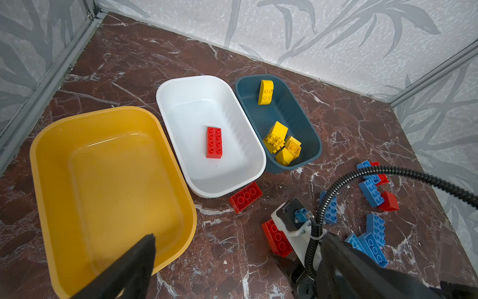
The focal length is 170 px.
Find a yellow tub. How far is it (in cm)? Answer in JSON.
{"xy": [112, 191], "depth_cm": 28.4}
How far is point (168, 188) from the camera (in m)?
0.312
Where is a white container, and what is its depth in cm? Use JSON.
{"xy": [198, 103], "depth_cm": 41.6}
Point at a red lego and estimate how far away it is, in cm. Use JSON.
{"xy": [246, 196], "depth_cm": 34.2}
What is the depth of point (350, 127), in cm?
58.7
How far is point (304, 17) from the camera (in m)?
0.517
